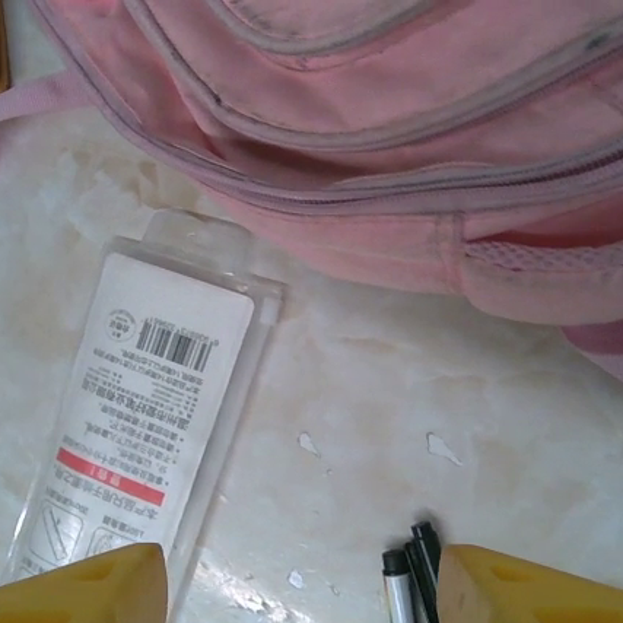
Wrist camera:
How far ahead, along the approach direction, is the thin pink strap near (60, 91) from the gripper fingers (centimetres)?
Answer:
Roughly 23.6 centimetres.
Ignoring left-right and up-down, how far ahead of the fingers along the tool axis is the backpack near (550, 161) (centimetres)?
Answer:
Roughly 10.2 centimetres.
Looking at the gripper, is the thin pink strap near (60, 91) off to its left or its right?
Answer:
Left.
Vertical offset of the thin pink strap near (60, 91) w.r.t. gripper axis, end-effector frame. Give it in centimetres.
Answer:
Up: 6.8 centimetres.
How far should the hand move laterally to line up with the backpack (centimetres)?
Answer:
Right: 7.2 centimetres.
